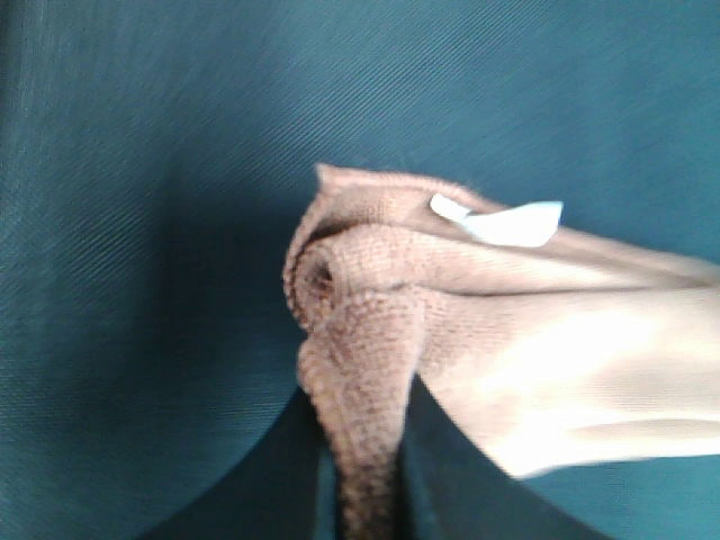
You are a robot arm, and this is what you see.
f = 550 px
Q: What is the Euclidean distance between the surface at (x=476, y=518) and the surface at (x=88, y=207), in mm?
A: approximately 180 mm
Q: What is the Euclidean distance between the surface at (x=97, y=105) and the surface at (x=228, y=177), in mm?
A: approximately 52 mm
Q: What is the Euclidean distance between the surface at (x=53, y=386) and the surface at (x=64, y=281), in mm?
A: approximately 35 mm
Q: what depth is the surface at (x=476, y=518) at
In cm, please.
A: approximately 6.3 cm
